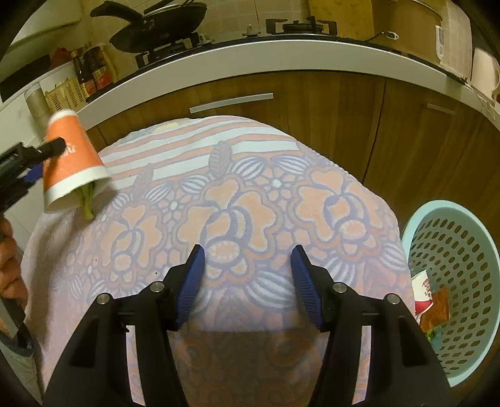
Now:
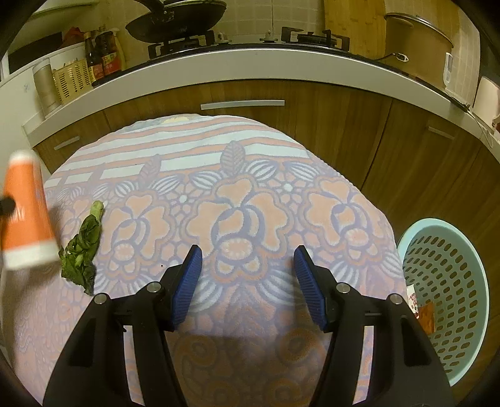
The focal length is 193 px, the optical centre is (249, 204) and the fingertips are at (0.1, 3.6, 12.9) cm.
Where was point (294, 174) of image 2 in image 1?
[283, 168]
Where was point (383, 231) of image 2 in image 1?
[383, 220]
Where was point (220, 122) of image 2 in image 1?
[208, 124]
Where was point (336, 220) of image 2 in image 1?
[329, 213]
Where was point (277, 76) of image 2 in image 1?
[264, 69]
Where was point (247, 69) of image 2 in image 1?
[230, 67]
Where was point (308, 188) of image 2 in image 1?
[298, 181]
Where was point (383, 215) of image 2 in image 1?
[383, 202]
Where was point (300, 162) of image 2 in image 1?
[289, 156]
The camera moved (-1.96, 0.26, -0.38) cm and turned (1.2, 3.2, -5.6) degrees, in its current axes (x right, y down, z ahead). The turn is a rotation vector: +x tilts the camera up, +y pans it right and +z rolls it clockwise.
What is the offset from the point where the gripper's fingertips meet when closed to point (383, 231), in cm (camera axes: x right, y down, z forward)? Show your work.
Same point in image 1: (383, 220)
Lens distortion: too large to triangulate
Estimated depth ≈ 14.5 cm
Right of the camera ≈ 12.4 cm
Down from the camera ≈ 2.5 cm
Offset = (right, down, depth) - fingertips = (12.4, 2.5, 14.5) - (0.1, 3.6, 12.9) = (12.3, -1.1, 1.6) cm
Between the fingers? no
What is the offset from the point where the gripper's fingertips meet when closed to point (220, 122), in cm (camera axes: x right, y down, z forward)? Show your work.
Same point in image 1: (208, 124)
Lens distortion: small
With the camera's turn undone = (208, 124) rotated by (-1.2, -3.2, 5.6) degrees = (205, 124)
Shift in x = 205 - 220 = -15 px
Pixels from centre = 205 - 249 = -44 px
Depth = (focal length × move right - pixels from centre × move ahead) / shift = (193 × (-1.96) - (-44) × (-0.38)) / (-15) = (-378.28 - 16.72) / (-15) = -395 / (-15) = 26.3 cm
Right of the camera ≈ -4.2 cm
Down from the camera ≈ -11.9 cm
Offset = (right, down, depth) - fingertips = (-4.2, -11.9, 26.3) - (0.1, 3.6, 12.9) = (-4.3, -15.5, 13.4) cm
Between the fingers? no
